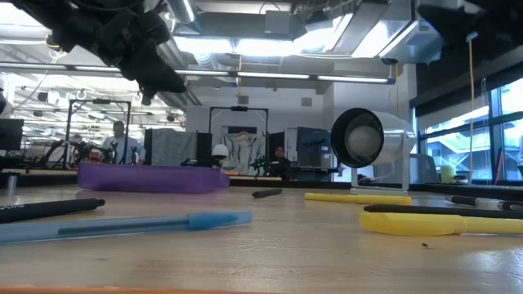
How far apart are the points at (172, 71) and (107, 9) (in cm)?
15.0
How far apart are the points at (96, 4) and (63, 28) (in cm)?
6.4
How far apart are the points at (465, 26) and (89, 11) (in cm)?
59.2
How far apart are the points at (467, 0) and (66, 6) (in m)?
0.579
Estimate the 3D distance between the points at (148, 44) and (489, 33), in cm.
48.6
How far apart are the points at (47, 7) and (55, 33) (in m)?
0.035
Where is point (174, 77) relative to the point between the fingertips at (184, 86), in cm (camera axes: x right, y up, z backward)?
-1.1, 1.0, 1.6
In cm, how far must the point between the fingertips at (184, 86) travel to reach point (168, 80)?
2.7
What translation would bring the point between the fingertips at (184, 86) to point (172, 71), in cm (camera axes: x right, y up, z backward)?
-1.3, 2.1, 1.6
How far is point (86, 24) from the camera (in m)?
0.412
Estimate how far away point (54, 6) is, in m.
0.405
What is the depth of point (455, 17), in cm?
39.9
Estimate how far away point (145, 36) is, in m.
0.435
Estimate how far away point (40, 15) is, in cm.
40.1
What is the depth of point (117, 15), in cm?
34.8
